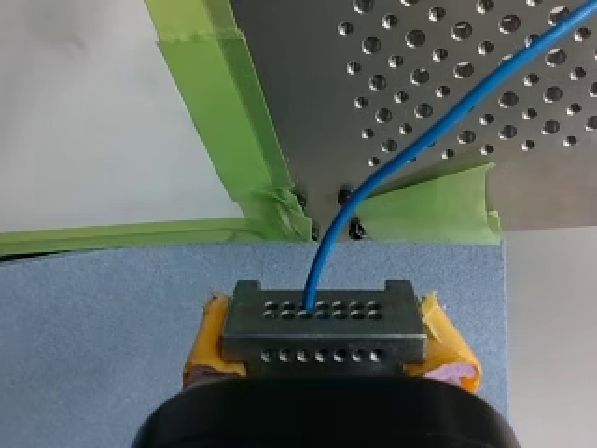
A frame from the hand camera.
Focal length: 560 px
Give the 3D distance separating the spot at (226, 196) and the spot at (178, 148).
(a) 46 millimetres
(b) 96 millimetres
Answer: a
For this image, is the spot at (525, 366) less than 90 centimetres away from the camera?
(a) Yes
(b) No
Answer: a
